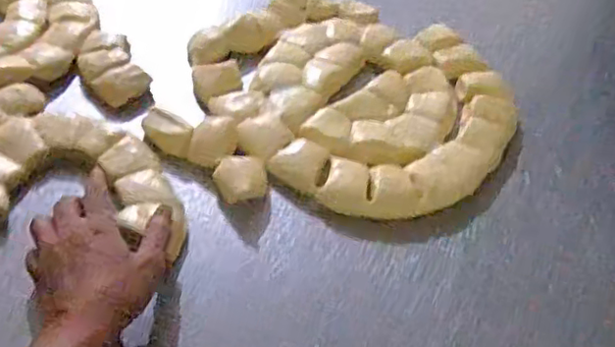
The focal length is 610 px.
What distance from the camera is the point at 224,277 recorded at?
19.30 inches

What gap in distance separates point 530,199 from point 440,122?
0.365 ft

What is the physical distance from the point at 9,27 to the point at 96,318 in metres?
0.422

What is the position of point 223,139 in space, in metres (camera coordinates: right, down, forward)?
(-0.079, -0.032, 0.567)

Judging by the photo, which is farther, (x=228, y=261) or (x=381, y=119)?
(x=381, y=119)

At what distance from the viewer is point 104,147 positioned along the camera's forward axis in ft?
1.778

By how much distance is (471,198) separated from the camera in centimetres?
57.2

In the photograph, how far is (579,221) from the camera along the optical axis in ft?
1.874

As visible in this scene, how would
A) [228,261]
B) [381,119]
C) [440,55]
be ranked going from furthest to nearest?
[440,55] → [381,119] → [228,261]

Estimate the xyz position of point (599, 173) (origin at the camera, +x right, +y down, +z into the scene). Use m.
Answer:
(0.286, 0.000, 0.615)

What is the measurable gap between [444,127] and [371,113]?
78 millimetres

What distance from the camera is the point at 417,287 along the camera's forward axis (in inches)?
19.98

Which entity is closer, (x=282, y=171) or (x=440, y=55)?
(x=282, y=171)

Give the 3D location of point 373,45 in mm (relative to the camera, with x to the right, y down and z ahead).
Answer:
(74, -145, 695)

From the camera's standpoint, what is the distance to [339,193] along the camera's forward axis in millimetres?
544

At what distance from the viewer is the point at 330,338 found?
475 millimetres

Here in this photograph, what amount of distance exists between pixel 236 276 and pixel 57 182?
180mm

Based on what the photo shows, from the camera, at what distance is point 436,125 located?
0.611 meters

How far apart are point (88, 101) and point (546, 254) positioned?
0.456 meters

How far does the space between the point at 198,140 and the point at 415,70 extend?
0.835ft

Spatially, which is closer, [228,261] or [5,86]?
[228,261]

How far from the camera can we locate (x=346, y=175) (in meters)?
0.549

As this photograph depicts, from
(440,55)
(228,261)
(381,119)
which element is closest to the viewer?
(228,261)
